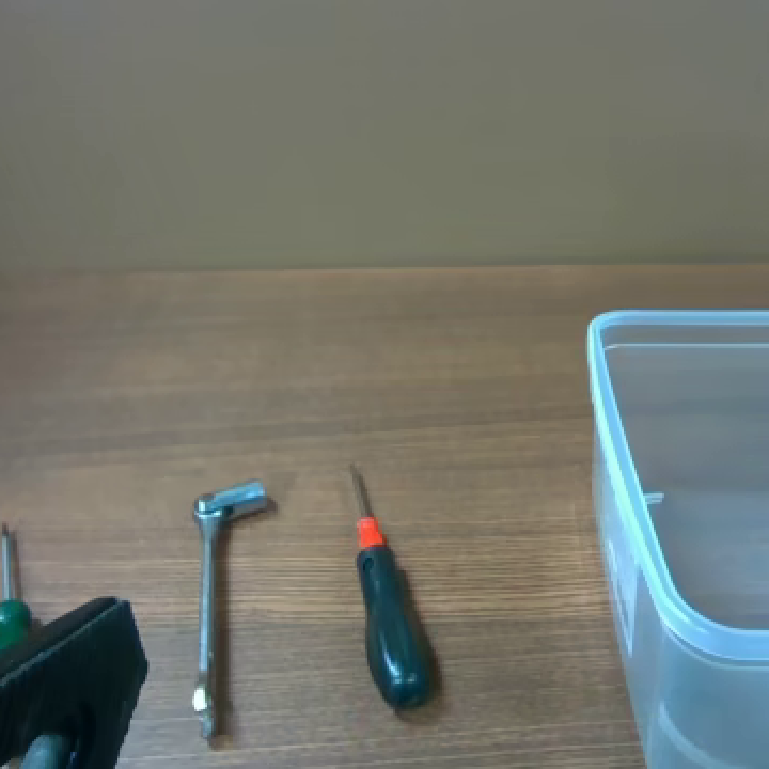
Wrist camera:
Q: teleop check: sideways distance from claw to the green-handled screwdriver at column 9, row 618? Roughly is fine.
A: 192 millimeters to the left
Q: The wrench, left of the hand or right of it?
A: Left
Q: What's the approach-axis offset to the green-handled screwdriver at column 9, row 618 from the fingertips? Roughly is fine.
A: About 142 millimeters
